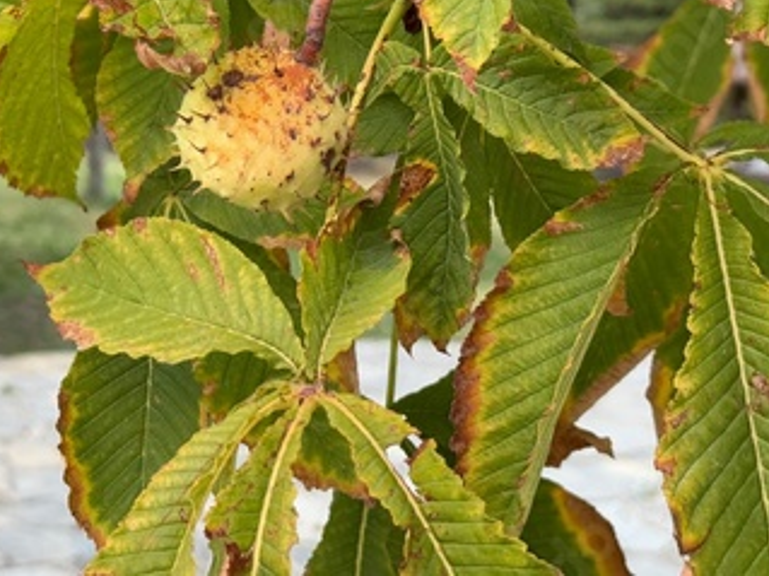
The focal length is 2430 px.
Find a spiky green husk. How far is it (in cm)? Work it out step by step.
Pixel: (261, 128)
Edges: (179, 112), (343, 148)
Apparent span = sqrt((343 - 179)**2 + (148 - 112)**2) = 168 px
Real span ~ 5.0 cm
Distance from the camera = focal length * real span / apparent span = 2430 * 5.0 / 168 = 72.3 cm
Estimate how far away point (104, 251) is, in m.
0.76
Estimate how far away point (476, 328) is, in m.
0.74
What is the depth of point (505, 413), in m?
0.74
